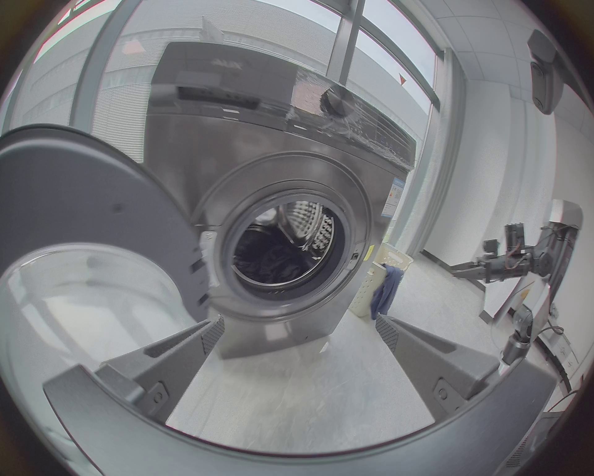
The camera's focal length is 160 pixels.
Input: Judging by depth only, is the surface at 306,287 nearer to the viewer than the surface at 387,155? Write 1 for yes and 0 for no.
Output: 0
Input: Judging by depth only, is the surface at 416,297 nearer to the viewer than the surface at 298,119? Write 1 for yes and 0 for no.
Output: 0
Input: Judging by depth only, is the surface at 440,221 nearer to the viewer than the surface at 292,305? Write 1 for yes and 0 for no.
Output: 0
Input: Is the surface at 318,125 more distant from the camera than 0.4 m? Write 1 for yes and 0 for no.
Output: 0
Input: How much distance lies between the surface at 387,155 and the surface at 306,287, point to point, in m?
Output: Somewhere around 0.413 m.
